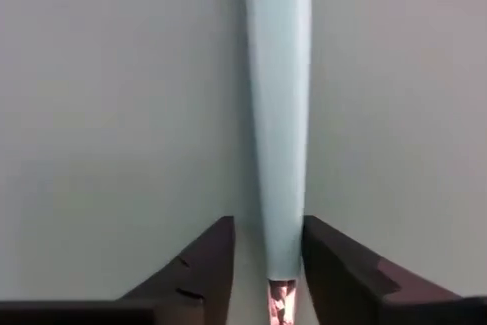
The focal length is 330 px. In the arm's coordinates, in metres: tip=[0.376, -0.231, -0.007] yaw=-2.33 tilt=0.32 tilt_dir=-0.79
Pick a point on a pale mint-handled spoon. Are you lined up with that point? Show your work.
Pale mint-handled spoon: at (279, 18)
Going straight down, the gripper lands at: (275, 235)
Gap right in the picture ≈ -0.002 m
Gap up in the picture ≈ 0.062 m
Picture right, in the arm's axes = (cos(yaw), sin(yaw)) = (cos(-2.33), sin(-2.33)) = (-0.688, -0.725)
Picture up, in the arm's axes = (-sin(yaw), cos(yaw)) = (0.725, -0.688)
Move = gap right * picture right + gap up * picture up = -0.002 * (-0.688, -0.725) + 0.062 * (0.725, -0.688) = (0.046, -0.041) m
Goal = tip + move = (0.376, -0.231) + (0.046, -0.041) = (0.422, -0.272) m
Length of the move = sqrt(0.046^2 + (-0.041)^2) = 0.062 m
Lined up (within 0.02 m)? 0.062 >= 0.02, so no
